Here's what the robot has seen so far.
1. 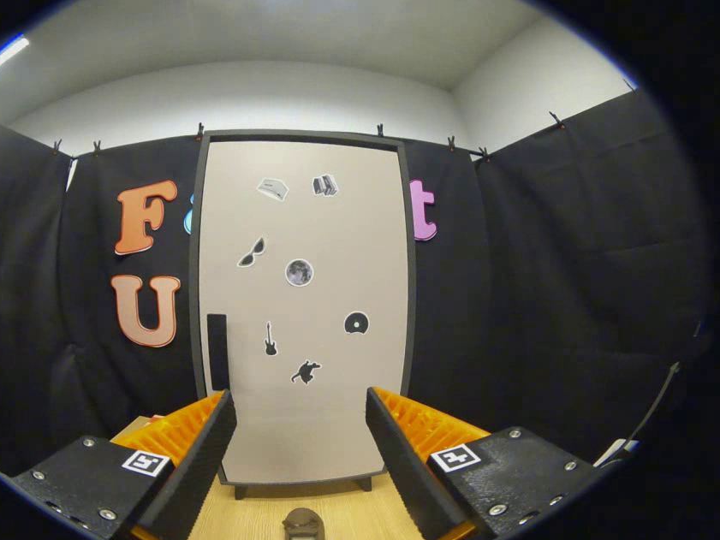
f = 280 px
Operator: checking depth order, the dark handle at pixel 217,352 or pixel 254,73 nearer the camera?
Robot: That's the dark handle at pixel 217,352.
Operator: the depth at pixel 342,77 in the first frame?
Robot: Looks like 1.234 metres.
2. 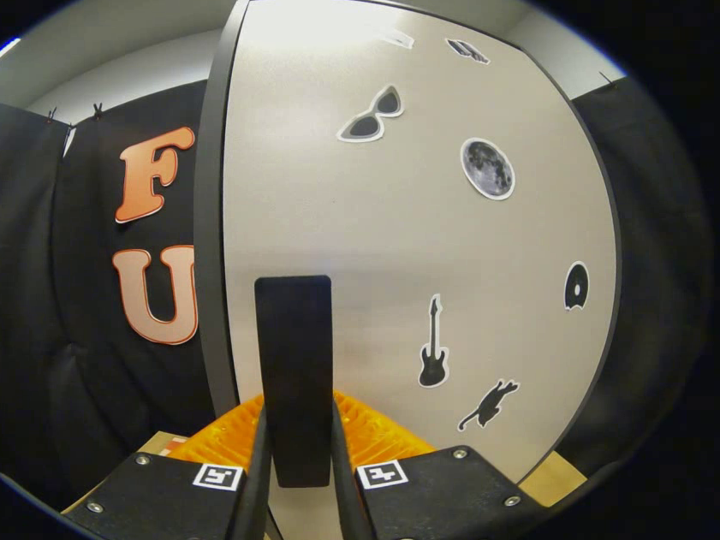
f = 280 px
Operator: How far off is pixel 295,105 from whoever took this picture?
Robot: About 0.159 metres.
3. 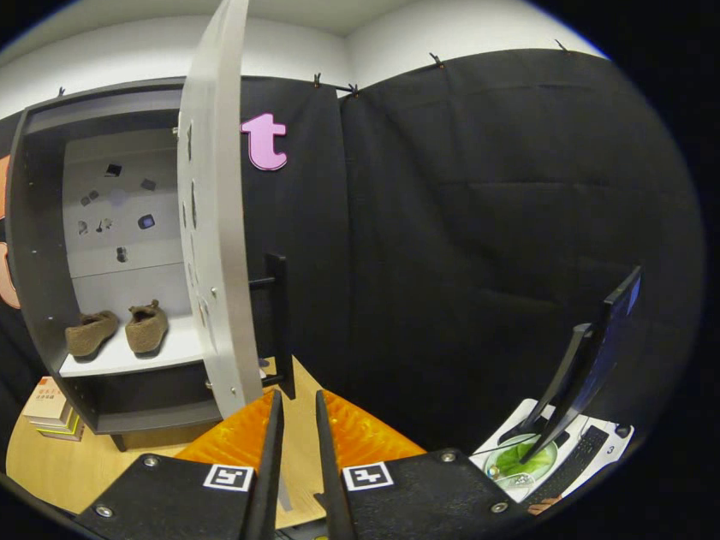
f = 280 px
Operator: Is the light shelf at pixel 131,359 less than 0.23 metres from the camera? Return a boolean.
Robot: False
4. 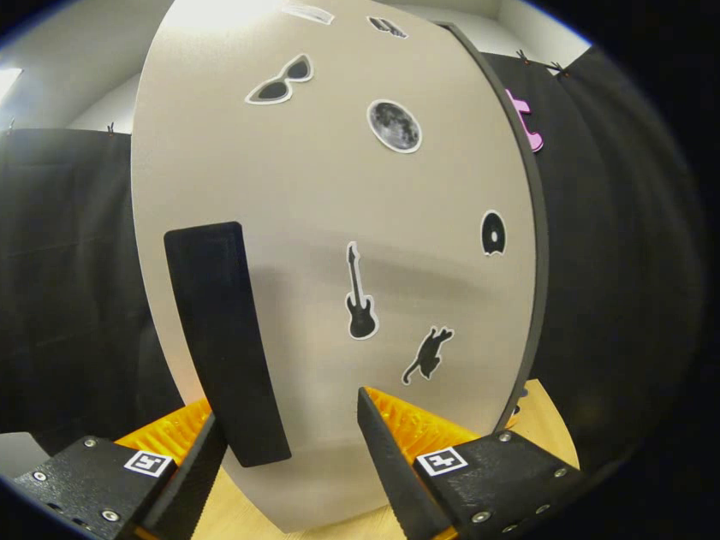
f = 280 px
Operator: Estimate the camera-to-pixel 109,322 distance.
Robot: Depth: 0.628 metres.
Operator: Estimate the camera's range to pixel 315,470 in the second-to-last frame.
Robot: Roughly 0.440 metres.
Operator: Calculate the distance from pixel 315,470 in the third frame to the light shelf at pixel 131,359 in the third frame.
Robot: Roughly 0.466 metres in a straight line.
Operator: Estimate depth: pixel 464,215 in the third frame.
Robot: That's 0.803 metres.
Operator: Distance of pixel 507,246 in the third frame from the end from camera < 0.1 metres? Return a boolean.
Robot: False
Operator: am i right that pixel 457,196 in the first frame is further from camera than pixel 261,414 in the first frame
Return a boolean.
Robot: True
